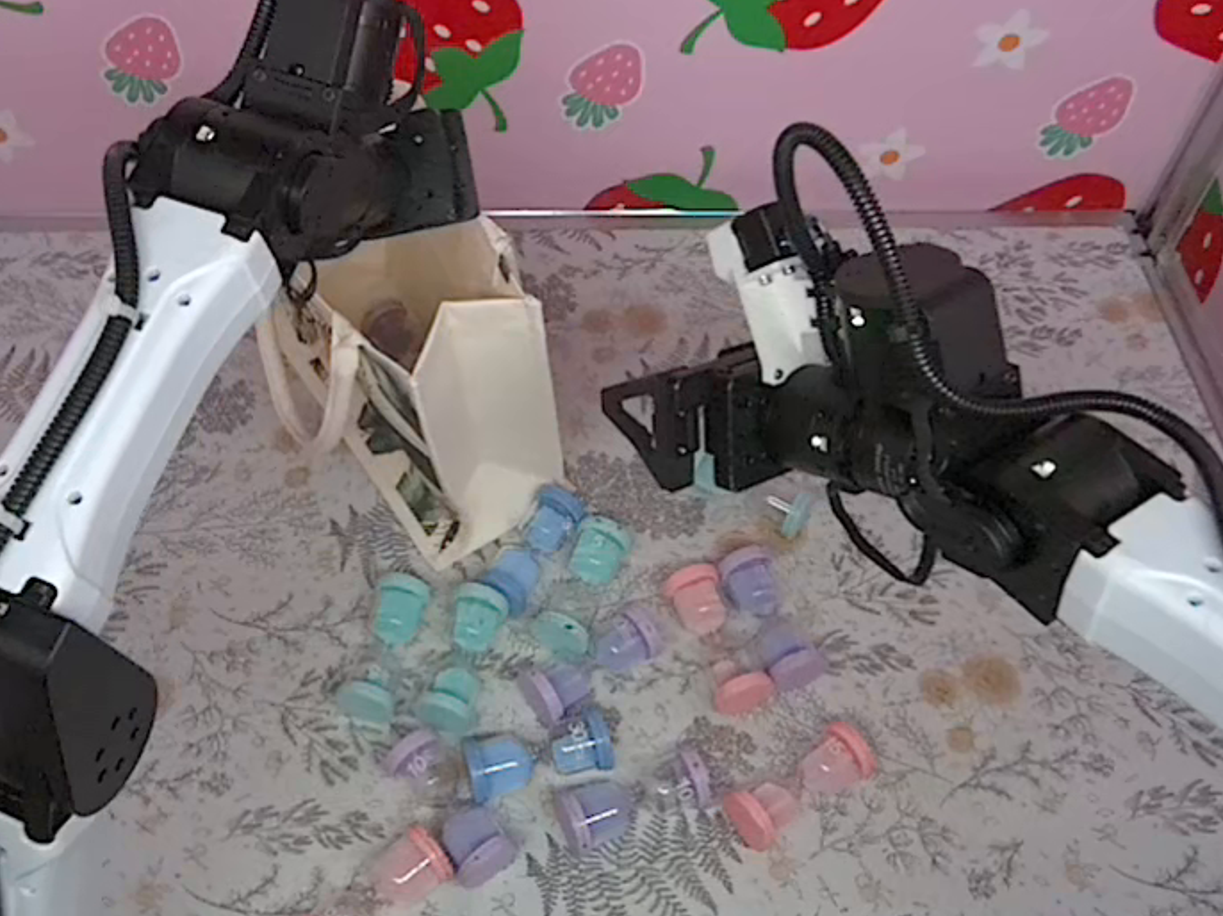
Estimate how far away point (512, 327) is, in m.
0.856
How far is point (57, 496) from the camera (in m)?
0.507
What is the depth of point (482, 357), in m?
0.889
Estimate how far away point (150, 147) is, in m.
0.580
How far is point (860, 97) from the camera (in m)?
1.177
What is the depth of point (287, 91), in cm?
62.3
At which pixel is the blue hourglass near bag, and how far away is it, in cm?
(558, 512), 101.0 cm
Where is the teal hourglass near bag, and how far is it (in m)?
(475, 624), 0.938 m
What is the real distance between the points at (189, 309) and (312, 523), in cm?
51.2
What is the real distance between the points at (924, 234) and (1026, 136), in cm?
12.6
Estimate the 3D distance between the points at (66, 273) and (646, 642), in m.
0.635
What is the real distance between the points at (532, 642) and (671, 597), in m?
0.108
